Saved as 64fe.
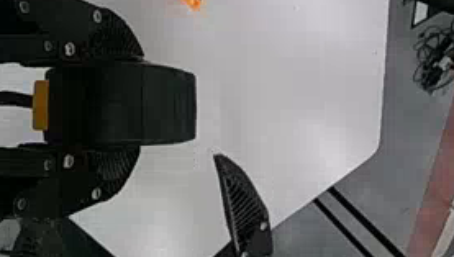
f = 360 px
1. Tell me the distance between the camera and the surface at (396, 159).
2.93 meters
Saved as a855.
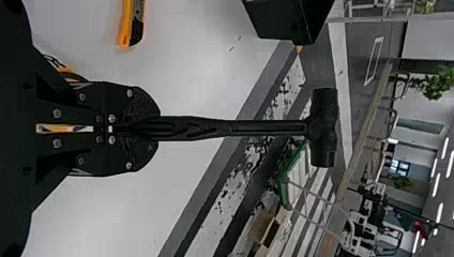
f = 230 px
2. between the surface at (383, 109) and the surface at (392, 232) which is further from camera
the surface at (392, 232)
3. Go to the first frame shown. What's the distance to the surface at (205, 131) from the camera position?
0.54 meters
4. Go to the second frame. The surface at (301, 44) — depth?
0.54 meters
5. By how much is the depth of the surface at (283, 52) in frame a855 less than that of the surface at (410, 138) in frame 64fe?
0.59 meters
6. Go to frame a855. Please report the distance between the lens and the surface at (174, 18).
0.41 meters
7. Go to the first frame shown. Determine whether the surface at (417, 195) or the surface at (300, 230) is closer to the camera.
the surface at (300, 230)
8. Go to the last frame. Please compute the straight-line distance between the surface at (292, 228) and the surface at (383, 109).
6.10 meters
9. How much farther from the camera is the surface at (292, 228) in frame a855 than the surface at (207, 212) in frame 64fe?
3.13 meters
